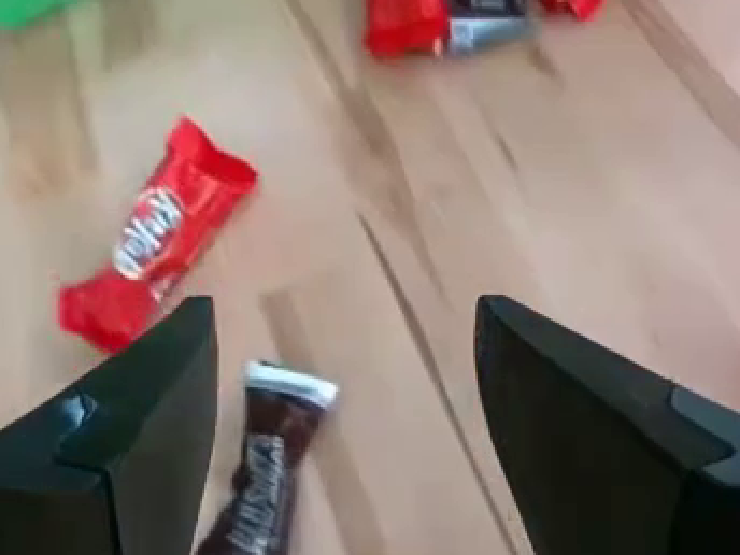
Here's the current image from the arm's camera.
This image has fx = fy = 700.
The along-axis distance from the fingertips to the dark bar near column 254, row 476 works out to 7 centimetres.
The off-center distance of the dark bar near column 254, row 476 from the gripper centerline is 2 centimetres left.
